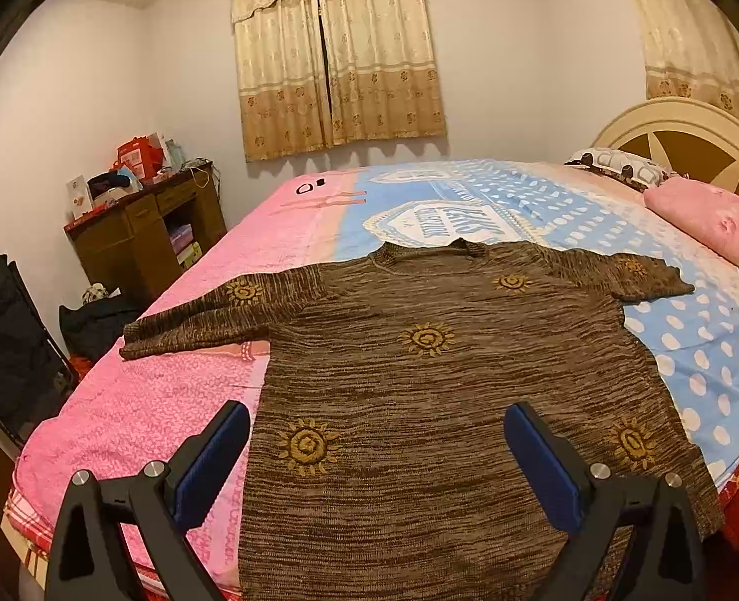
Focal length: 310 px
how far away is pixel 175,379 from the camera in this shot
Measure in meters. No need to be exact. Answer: 0.29
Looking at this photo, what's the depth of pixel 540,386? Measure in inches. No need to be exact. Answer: 9
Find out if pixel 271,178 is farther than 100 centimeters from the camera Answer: yep
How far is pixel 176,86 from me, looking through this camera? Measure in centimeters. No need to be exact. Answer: 167
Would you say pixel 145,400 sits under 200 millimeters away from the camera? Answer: nope
